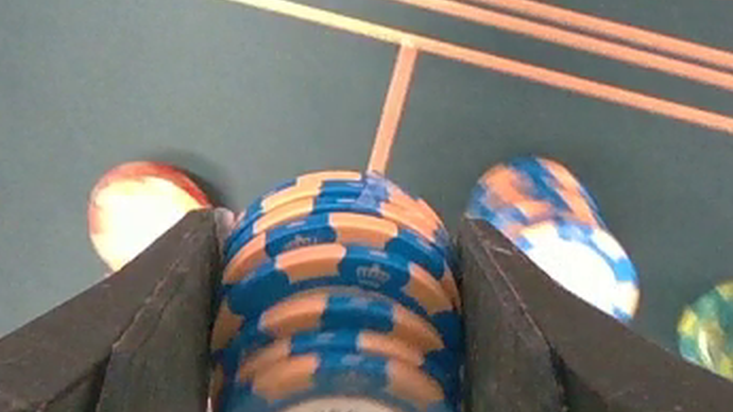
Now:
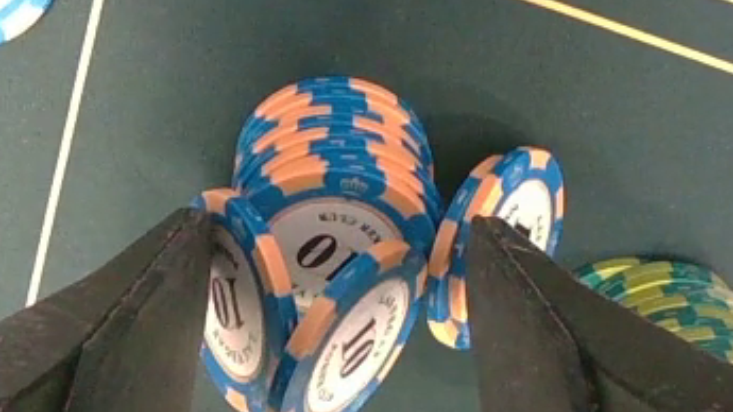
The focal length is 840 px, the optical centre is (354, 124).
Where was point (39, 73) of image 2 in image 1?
[348, 167]
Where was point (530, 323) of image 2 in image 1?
on the gripper
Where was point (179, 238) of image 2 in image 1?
on the gripper
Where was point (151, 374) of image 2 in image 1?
on the gripper
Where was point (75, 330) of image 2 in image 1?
on the gripper
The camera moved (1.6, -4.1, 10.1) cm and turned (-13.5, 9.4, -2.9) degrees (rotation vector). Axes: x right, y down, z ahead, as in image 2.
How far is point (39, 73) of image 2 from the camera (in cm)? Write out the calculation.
In image 1: (348, 167)
Lens distortion: small
With the camera's turn undone = (348, 167) rotated by (13.5, -9.4, 2.9) degrees = (210, -38)
Disparity in x = 210 − 39 = 171 px
Pixels from centre = 210 − 354 = -144 px
Depth = (focal length × move right − pixels from centre × move ahead) ÷ disparity = (840 × 1.6 − (-144) × 10.1) ÷ 171 = (1344 − (-1454.4)) ÷ 171 = 2798.4 ÷ 171 = 16.4 cm
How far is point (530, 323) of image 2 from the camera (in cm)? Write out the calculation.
In image 1: it moves with the camera, so can't triangulate
Depth ≈ 9.8 cm
